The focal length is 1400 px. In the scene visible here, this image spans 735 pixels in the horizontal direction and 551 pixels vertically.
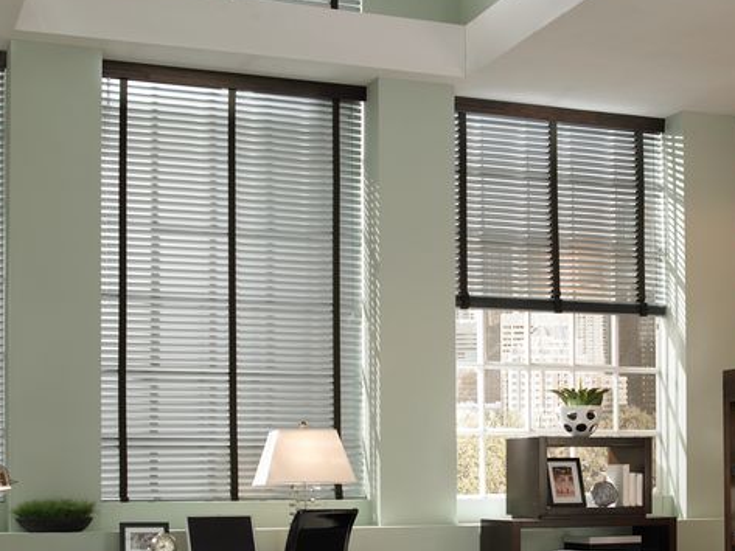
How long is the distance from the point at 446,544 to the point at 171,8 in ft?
10.5

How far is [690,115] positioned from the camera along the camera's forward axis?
27.5 ft

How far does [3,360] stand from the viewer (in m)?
7.14

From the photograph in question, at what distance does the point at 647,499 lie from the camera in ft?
25.7

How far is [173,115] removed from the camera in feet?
25.0

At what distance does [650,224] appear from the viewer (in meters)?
8.60

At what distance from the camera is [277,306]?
7.69 metres

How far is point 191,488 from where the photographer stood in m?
7.41

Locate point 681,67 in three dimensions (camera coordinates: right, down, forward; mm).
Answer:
(1674, -1110, 7486)

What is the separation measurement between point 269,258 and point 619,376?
7.54 feet

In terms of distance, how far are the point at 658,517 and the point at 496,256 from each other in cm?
176

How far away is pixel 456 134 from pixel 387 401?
166 centimetres

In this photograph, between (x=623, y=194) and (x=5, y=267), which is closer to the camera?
(x=5, y=267)

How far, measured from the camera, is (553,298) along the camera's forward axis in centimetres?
829

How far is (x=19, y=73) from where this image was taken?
7.15m

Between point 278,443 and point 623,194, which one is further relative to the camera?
point 623,194

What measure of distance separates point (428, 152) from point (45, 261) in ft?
7.24

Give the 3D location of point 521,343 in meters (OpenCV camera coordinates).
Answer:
(0.91, 0.40, 8.27)

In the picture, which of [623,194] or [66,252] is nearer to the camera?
[66,252]

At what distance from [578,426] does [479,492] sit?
2.53ft

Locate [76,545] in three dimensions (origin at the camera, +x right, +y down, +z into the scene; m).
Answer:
(-1.42, 1.32, 6.83)
